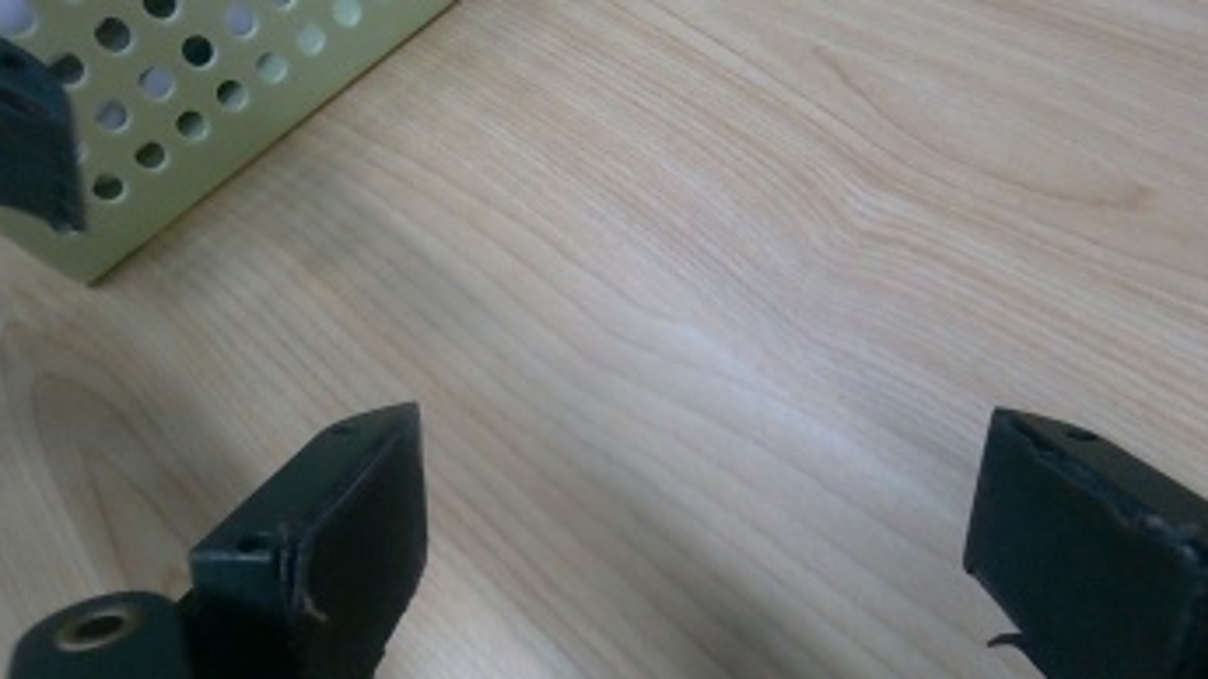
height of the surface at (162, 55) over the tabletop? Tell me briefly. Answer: Its height is 4.2 centimetres.
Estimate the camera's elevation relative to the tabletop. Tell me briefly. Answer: It's 15.9 centimetres up.
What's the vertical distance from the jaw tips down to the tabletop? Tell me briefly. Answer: The drop is 5.6 centimetres.
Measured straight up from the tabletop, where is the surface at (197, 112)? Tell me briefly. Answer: It's 2.3 centimetres up.
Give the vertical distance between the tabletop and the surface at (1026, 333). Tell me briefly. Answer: Its height is 0.0 centimetres.
